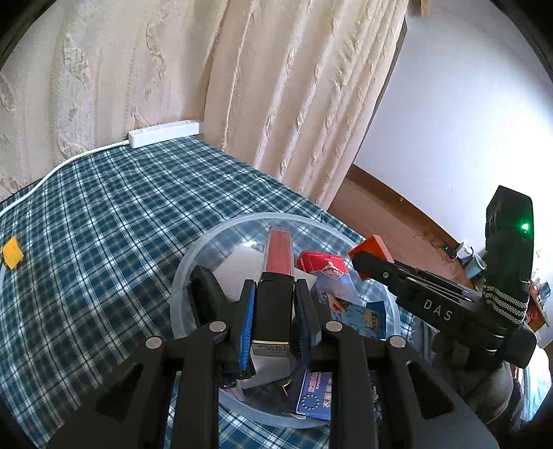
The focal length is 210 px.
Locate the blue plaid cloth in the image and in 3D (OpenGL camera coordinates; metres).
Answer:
(121, 214), at (-0.199, 0.021, -0.226)

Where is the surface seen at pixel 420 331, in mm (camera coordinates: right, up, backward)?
(191, -131, -203)

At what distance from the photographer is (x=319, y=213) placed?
328mm

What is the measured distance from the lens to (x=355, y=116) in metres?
1.031

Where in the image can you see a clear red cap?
(278, 276)

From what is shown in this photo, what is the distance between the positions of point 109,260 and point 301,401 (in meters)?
0.222

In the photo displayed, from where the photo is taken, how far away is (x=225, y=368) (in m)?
0.065

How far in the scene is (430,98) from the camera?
4.842ft

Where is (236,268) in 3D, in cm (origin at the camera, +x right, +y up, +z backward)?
(-3.3, -3.4, -18.8)

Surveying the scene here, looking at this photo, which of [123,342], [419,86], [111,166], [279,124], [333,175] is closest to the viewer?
[123,342]

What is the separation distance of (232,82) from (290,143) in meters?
0.392

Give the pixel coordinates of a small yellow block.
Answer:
(12,251)

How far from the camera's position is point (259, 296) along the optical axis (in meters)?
0.109

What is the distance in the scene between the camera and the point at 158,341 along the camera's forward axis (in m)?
0.065

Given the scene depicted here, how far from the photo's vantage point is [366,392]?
0.043 metres

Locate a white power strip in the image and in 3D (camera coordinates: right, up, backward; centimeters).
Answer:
(164, 133), at (-24.0, 21.5, -39.0)

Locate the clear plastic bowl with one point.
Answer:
(194, 255)

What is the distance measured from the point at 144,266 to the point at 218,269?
85 millimetres

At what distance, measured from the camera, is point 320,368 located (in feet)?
0.213

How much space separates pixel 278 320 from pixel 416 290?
0.081m

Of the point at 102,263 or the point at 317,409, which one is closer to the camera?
the point at 317,409

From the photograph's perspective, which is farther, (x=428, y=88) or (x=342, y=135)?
(x=428, y=88)
